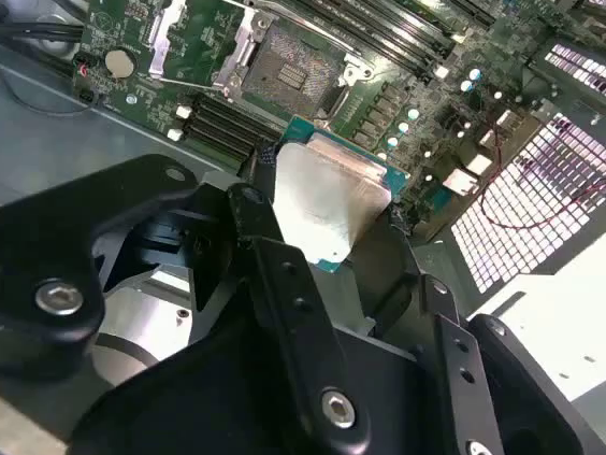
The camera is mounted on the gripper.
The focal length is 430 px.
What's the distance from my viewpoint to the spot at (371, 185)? Around 14.5 centimetres
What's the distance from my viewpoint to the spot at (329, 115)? Around 32.4 centimetres
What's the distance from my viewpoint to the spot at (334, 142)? Around 14.1 centimetres
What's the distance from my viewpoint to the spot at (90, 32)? Around 29.2 centimetres
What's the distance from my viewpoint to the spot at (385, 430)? Around 7.1 centimetres
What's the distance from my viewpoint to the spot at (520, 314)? Around 26.3 centimetres
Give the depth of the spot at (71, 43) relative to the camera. Around 31.0 centimetres
